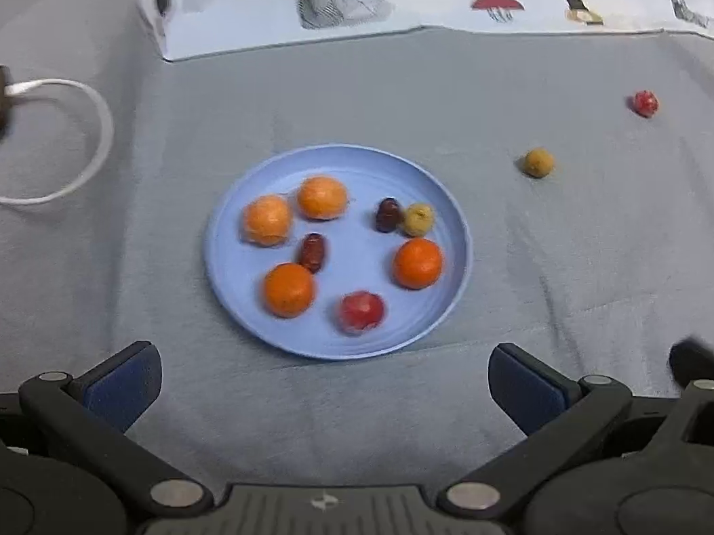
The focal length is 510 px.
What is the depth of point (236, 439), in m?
0.313
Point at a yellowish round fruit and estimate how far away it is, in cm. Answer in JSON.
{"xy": [538, 163], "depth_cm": 44.0}
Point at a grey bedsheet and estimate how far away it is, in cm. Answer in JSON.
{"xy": [581, 315], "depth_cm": 35.4}
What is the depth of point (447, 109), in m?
0.507
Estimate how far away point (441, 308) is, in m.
0.351
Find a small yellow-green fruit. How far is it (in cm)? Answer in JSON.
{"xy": [418, 219], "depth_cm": 39.4}
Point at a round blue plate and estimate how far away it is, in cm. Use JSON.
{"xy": [452, 207], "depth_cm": 39.8}
